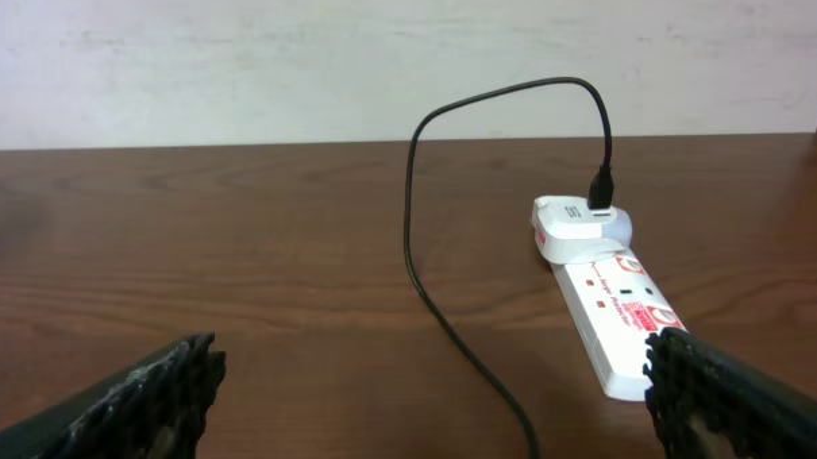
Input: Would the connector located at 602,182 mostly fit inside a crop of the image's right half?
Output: Yes.
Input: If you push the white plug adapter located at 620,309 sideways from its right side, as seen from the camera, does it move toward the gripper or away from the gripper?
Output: Toward the gripper.
